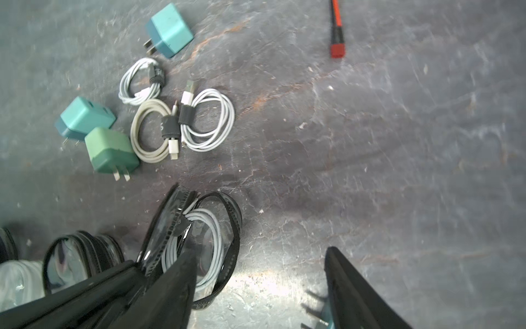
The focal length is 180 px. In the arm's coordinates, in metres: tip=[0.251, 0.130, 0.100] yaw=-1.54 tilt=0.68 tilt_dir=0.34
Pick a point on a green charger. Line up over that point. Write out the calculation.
Green charger: pixel (114, 159)
Where the gripper would land: (282, 231)
Offset right in the image ≈ -0.184 m
Offset up in the image ≈ 0.068 m
Image right, in the arm's axes = (cos(yaw), sin(yaw)) = (cos(-1.54), sin(-1.54)) = (0.031, -1.000)
Image up, in the arm's axes = (-sin(yaw), cos(yaw)) = (1.000, 0.031)
Move = offset right · image right + offset up · image up = -0.184 · (0.031, -1.000) + 0.068 · (1.000, 0.031) = (0.062, 0.186) m
Target = tip + move = (0.251, 0.130) + (0.062, 0.186) = (0.313, 0.316) m
Distance to move = √(0.062² + 0.186²) = 0.196 m
Lined up before the move (within 0.02 m)? 0.196 ≥ 0.02, so no
